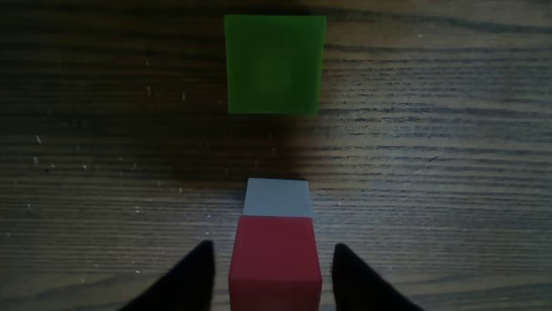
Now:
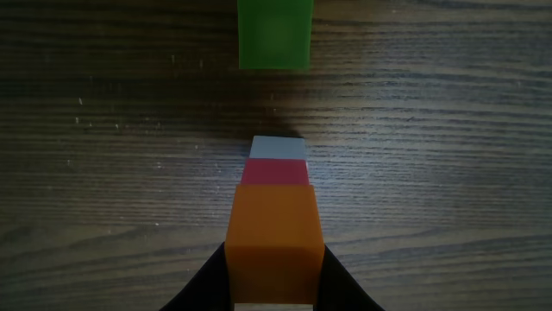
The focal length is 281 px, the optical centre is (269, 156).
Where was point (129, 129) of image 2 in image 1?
[100, 170]
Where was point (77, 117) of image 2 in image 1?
[35, 157]
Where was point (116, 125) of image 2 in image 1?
[84, 166]
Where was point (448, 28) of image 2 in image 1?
[484, 55]
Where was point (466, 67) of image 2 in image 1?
[503, 101]
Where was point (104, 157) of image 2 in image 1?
[72, 201]
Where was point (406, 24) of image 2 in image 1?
[434, 51]
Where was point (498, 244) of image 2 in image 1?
[527, 290]
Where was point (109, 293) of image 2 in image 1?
out of view
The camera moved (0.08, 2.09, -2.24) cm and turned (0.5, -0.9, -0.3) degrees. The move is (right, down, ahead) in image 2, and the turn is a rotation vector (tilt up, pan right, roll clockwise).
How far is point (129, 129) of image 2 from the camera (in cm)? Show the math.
In image 1: (100, 170)
Lens distortion: small
Corrected for the turn = (100, 170) rotated by (-0.5, 0.9, 0.3) degrees = (106, 171)
Parallax in y = 171 − 129 = 42 px
Pixels from centre = 171 − 156 = 15 px
Depth = (focal length × move down − pixels from centre × move ahead) ÷ parallax = (281 × 2.09 − 15 × (-2.24)) ÷ 42 = (587.29 − (-33.6)) ÷ 42 = 620.89 ÷ 42 = 14.8 cm
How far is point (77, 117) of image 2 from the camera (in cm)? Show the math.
In image 1: (35, 157)
Lens distortion: small
Corrected for the turn = (35, 157) rotated by (-0.5, 0.9, 0.3) degrees = (42, 158)
Parallax in y = 158 − 117 = 41 px
Pixels from centre = 158 − 156 = 2 px
Depth = (focal length × move down − pixels from centre × move ahead) ÷ parallax = (281 × 2.09 − 2 × (-2.24)) ÷ 41 = (587.29 − (-4.48)) ÷ 41 = 591.77 ÷ 41 = 14.4 cm
